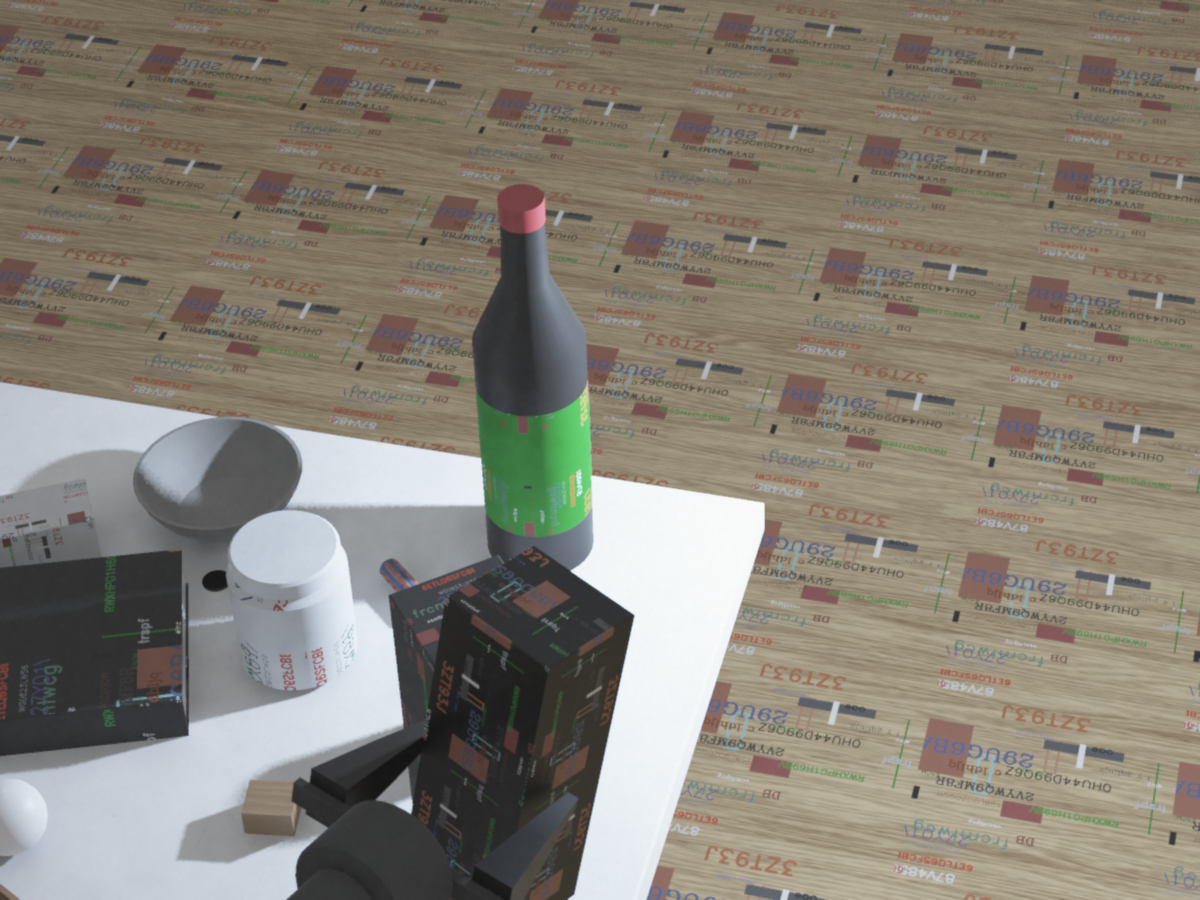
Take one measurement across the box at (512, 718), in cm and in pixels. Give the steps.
True size ≈ 9.2 cm
Endpoints: (429, 701), (607, 739)
Size in the image = √((607 - 429)² + (739 - 701)²) = 182 px
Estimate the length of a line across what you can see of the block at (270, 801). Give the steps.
True size ≈ 3.4 cm
Endpoints: (269, 834), (272, 781)
Size in the image = √((272 - 269)² + (834 - 781)²) = 53 px
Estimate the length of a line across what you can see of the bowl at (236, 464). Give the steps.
True size ≈ 11.5 cm
Endpoints: (149, 514), (288, 435)
Size in the image = √((288 - 149)² + (514 - 435)²) = 160 px
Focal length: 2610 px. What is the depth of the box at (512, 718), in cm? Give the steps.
Depth = focal length · true size / size in the image = 2610 · 9.2 / 182 = 131.9 cm
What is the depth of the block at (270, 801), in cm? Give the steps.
Depth = focal length · true size / size in the image = 2610 · 3.4 / 53 = 167.4 cm
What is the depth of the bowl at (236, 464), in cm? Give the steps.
Depth = focal length · true size / size in the image = 2610 · 11.5 / 160 = 187.6 cm
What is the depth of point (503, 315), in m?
1.702
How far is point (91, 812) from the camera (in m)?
1.683
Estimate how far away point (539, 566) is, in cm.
128.4
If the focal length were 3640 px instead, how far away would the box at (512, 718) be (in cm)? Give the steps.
Depth = focal length · true size / size in the image = 3640 · 9.2 / 182 = 184.0 cm
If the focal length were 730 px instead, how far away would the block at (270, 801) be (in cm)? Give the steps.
Depth = focal length · true size / size in the image = 730 · 3.4 / 53 = 46.8 cm
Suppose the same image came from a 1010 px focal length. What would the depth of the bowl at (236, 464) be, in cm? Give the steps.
Depth = focal length · true size / size in the image = 1010 · 11.5 / 160 = 72.6 cm
